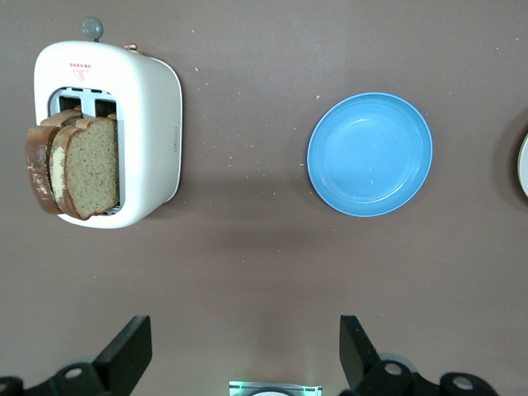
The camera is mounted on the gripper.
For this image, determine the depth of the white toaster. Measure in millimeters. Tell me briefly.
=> I'd say 385 mm.
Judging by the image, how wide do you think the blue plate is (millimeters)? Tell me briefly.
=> I'd say 199 mm.
